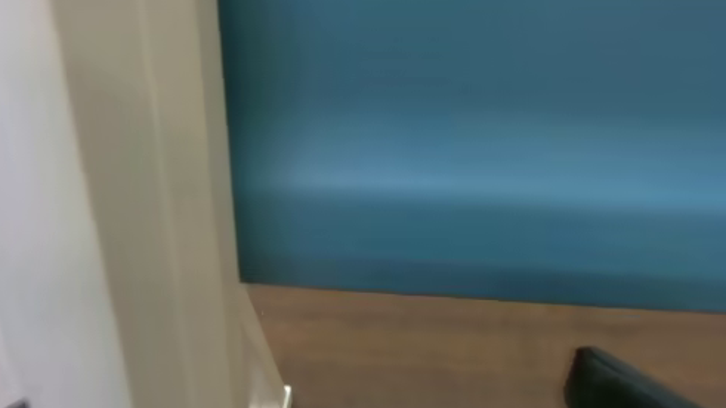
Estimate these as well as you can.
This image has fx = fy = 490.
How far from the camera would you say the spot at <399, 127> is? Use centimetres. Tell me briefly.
Relative to the camera, the spot at <399, 127> sits at a depth of 7.9cm.
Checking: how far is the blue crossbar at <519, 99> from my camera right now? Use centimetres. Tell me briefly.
The blue crossbar at <519, 99> is at a depth of 7.6cm.
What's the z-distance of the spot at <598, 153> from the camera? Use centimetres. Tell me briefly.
The spot at <598, 153> lies at roughly 7.7cm from the camera.
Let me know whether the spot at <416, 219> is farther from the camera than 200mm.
No.
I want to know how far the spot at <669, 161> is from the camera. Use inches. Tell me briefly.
In camera coordinates, the spot at <669, 161> has a depth of 3.0in.
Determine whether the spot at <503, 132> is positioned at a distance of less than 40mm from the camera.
No.
